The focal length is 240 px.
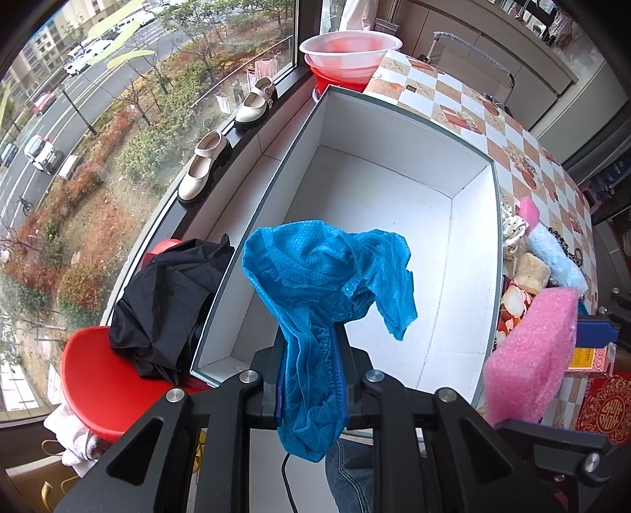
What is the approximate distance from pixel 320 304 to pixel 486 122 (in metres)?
0.570

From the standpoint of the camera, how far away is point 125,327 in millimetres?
364

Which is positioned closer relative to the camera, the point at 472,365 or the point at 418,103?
the point at 472,365

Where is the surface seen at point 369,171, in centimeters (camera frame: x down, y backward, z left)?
(-12.6, -28.6, -7.7)

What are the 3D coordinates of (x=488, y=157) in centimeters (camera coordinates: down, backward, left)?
(-12.6, -19.6, -20.2)

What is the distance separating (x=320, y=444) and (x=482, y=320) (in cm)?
17.1

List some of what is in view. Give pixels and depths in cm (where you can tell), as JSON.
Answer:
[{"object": "crumpled blue mesh cloth", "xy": [327, 276]}, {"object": "red stool", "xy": [95, 379]}, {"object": "black garment", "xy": [170, 300], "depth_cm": 38.5}, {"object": "open white box", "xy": [477, 253], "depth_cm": 20.2}]

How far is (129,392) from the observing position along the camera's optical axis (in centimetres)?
30.0

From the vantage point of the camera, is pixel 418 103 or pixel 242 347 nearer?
pixel 242 347

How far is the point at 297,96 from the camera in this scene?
0.909 metres

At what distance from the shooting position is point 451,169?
24.2cm

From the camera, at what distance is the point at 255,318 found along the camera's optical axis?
23.3 centimetres

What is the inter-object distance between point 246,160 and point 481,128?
0.770 m

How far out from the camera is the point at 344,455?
0.440 meters

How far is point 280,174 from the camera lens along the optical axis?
0.171 meters

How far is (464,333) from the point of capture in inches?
7.27

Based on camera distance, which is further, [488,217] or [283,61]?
[283,61]

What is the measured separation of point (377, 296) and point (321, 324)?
0.028 metres
